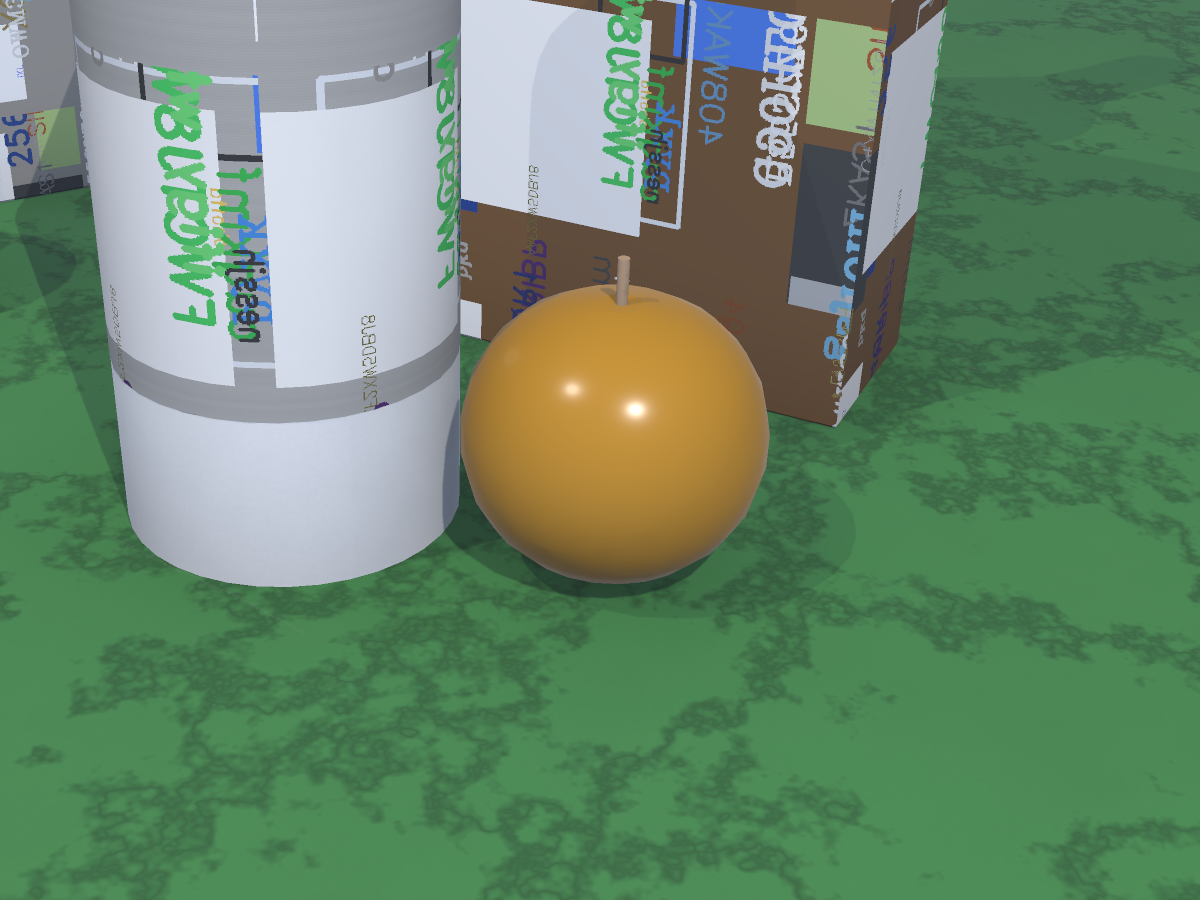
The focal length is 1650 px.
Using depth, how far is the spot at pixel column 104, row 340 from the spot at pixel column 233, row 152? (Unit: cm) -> about 16.3 cm
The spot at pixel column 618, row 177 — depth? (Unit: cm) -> about 42.0 cm
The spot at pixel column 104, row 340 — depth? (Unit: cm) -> about 45.1 cm
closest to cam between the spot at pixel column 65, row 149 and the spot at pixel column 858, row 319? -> the spot at pixel column 858, row 319
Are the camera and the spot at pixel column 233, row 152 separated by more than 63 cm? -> no
